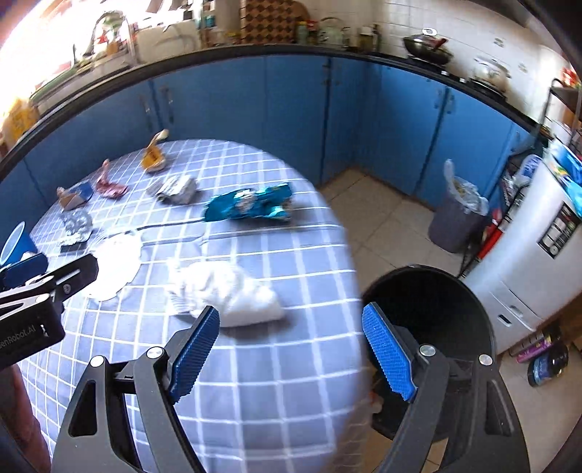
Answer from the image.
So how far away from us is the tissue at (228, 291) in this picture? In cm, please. 13.8 centimetres.
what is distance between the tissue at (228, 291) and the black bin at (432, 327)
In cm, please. 34.3 centimetres.
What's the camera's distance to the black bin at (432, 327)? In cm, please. 30.5 centimetres.
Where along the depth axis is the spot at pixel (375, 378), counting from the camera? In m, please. 0.354 metres.
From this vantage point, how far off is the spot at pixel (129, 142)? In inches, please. 16.1 inches.
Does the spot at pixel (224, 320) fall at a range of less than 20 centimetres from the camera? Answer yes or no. Yes.
